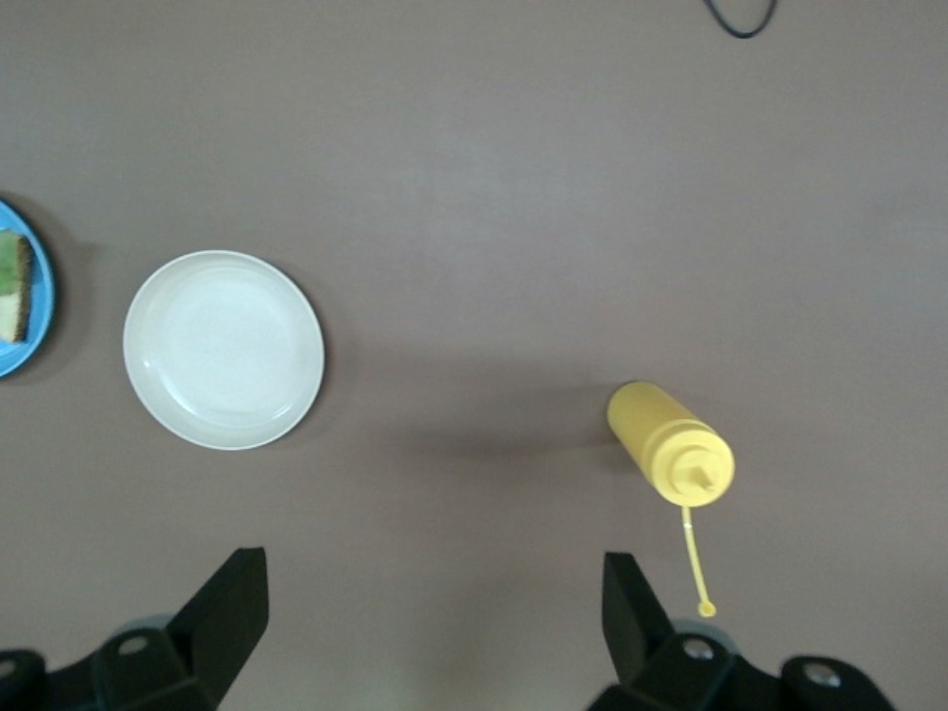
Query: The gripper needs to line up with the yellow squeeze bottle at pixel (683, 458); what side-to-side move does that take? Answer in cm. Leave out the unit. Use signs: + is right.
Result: 16.4
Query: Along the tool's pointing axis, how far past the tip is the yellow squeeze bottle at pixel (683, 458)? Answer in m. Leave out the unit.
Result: 0.250
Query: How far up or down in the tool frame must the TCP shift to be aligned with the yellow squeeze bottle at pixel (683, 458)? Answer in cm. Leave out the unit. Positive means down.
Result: 4.3
